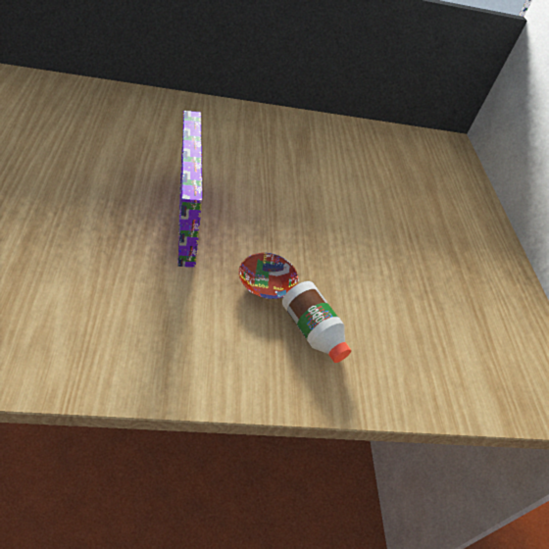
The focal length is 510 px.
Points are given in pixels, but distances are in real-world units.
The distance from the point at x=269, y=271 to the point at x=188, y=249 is 13.6 centimetres.
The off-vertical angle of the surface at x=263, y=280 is 90°.
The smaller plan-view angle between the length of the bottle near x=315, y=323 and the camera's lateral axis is 59°.
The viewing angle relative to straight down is 43°.
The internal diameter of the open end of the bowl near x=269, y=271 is 9.2 centimetres.
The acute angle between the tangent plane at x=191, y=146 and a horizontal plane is 0°.
